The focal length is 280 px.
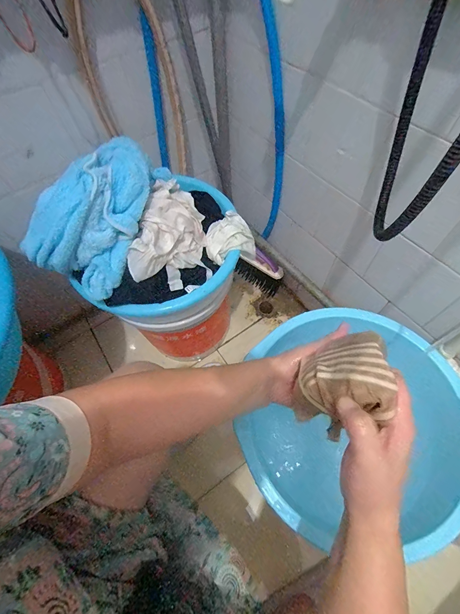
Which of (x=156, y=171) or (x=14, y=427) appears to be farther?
(x=156, y=171)

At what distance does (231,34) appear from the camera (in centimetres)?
55.2

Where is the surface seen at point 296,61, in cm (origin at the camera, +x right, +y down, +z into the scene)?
(11.1, -40.9, 47.0)

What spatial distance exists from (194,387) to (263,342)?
0.200 meters

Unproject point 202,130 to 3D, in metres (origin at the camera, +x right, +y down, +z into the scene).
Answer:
(-0.067, -0.431, 0.689)

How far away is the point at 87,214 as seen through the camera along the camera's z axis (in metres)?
0.402

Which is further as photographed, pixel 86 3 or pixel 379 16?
pixel 86 3

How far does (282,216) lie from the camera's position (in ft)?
2.428

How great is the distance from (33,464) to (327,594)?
26.3 cm

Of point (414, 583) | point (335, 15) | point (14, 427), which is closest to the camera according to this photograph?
point (14, 427)

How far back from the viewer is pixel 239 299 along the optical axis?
94.0 cm

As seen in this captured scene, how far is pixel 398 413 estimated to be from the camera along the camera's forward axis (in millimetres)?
229

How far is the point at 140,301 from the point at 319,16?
503mm

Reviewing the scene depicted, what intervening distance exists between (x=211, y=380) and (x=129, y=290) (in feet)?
0.754

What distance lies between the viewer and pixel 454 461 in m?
0.404

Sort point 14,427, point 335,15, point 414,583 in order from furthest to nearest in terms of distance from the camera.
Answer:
point 414,583 > point 335,15 > point 14,427

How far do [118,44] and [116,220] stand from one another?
15.37 inches

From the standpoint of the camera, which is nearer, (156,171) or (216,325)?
(156,171)

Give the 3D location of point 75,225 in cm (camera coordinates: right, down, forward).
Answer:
(-21.5, -11.4, 39.2)

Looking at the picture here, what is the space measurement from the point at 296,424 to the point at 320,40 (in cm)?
60.7

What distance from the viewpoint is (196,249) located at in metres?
0.523

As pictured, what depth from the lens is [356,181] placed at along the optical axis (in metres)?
0.504

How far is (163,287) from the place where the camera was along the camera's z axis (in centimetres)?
49.0
